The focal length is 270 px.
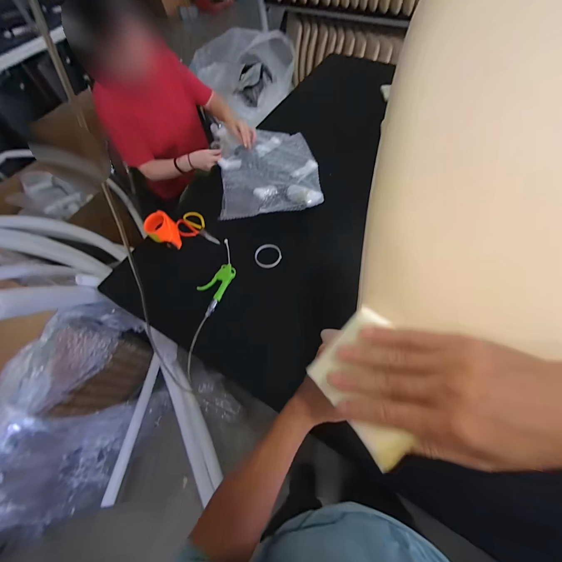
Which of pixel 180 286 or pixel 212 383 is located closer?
pixel 180 286

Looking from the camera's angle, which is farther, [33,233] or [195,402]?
[33,233]

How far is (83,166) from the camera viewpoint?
142.0cm

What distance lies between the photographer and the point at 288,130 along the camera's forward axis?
6.901 feet

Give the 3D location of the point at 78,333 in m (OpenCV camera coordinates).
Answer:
(-0.634, 0.163, 0.846)

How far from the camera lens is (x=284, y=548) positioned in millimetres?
385

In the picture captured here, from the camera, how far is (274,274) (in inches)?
34.13

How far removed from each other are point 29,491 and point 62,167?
133.6 centimetres

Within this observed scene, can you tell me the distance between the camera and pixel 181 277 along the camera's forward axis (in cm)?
101.6

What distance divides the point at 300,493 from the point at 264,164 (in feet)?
4.53

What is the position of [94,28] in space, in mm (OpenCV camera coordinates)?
(-551, -745, 799)

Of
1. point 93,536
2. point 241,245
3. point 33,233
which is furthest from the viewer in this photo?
point 33,233

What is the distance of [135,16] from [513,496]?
2.12m

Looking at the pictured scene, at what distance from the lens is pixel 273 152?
105.8 centimetres

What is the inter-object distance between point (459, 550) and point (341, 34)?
2.88m

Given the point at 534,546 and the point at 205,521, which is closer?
the point at 205,521

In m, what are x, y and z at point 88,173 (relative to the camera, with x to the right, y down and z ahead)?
(-1.047, -0.584, 1.474)

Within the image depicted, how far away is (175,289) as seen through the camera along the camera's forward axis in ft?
3.33

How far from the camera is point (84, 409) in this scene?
1.10 meters

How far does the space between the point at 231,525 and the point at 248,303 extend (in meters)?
0.54

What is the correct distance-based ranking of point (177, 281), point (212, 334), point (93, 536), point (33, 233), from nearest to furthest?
point (212, 334) → point (177, 281) → point (93, 536) → point (33, 233)

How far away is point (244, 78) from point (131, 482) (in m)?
2.18

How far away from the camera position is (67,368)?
81.2 centimetres
